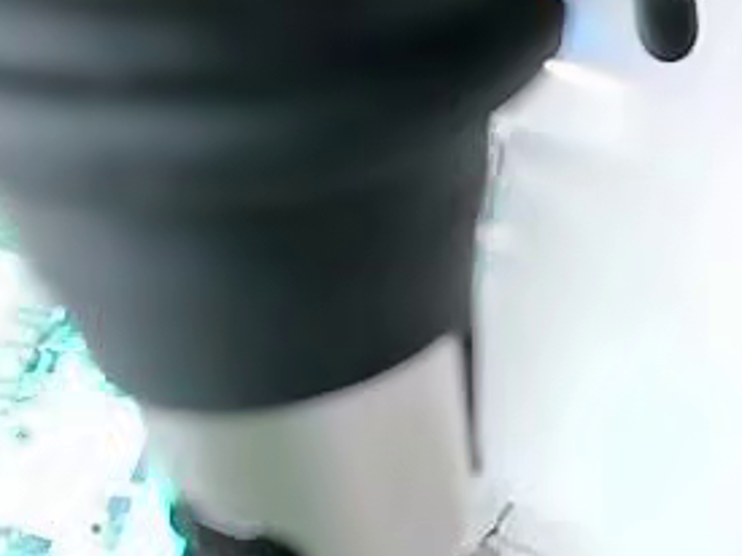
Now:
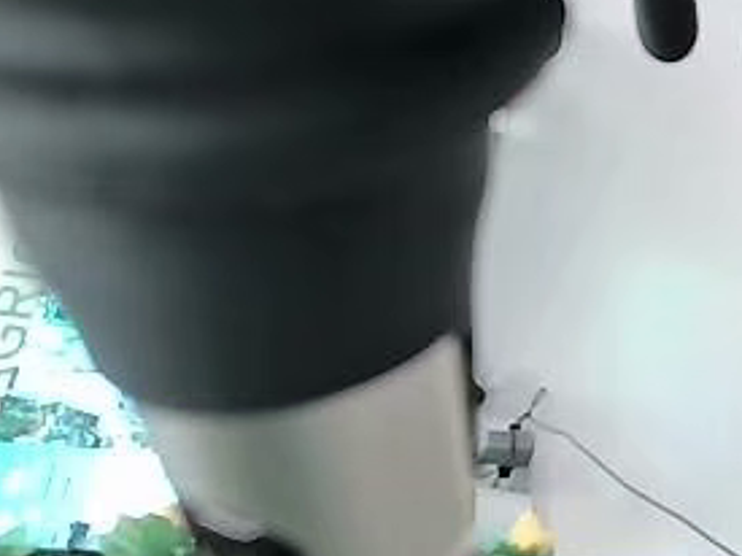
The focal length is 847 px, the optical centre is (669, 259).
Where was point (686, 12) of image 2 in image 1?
on the gripper
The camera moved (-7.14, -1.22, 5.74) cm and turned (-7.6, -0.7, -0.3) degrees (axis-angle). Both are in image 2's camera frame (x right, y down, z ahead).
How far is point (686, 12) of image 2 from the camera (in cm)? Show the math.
Same point in image 1: it moves with the camera, so can't triangulate
Estimated depth ≈ 18.5 cm
